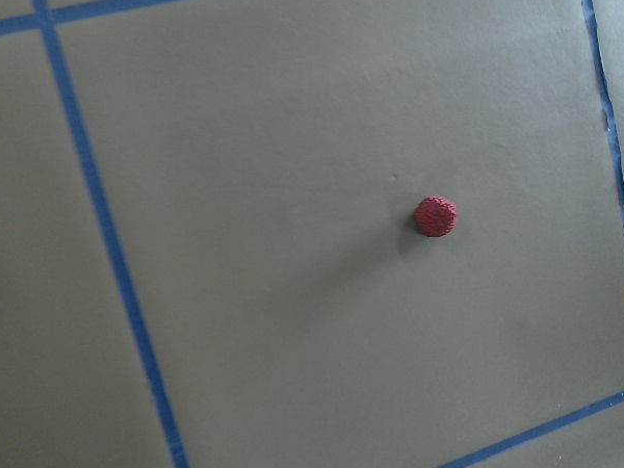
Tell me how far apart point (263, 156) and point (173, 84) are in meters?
0.077

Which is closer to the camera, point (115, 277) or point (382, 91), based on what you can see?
point (115, 277)

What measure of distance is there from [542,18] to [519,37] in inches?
1.04

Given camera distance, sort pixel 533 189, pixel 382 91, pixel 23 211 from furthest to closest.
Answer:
pixel 533 189, pixel 382 91, pixel 23 211

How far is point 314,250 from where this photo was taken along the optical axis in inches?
13.91

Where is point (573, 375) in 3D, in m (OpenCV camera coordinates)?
(0.219, 0.119, 0.406)

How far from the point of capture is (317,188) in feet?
1.154

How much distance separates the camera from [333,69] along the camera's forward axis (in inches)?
13.79

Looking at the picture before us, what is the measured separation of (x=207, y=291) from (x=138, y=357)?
6.4 centimetres

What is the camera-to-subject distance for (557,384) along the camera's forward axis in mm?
403

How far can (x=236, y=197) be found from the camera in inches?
13.35

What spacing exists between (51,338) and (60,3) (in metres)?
0.218

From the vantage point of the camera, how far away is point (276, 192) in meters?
0.345

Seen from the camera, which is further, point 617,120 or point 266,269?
point 617,120

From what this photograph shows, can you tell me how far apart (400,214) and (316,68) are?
0.124 m

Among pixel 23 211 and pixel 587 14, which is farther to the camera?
pixel 587 14

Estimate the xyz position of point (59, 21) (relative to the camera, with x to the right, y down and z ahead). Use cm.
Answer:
(-16.2, -13.7, 30.9)

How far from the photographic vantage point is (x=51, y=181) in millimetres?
312

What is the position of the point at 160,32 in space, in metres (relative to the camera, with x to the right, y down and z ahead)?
(-0.101, -0.135, 0.323)

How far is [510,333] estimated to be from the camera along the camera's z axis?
391 mm

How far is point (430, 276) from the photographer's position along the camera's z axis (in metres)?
0.374

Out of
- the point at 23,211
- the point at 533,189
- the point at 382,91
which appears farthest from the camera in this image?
the point at 533,189

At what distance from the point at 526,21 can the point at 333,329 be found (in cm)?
28.4
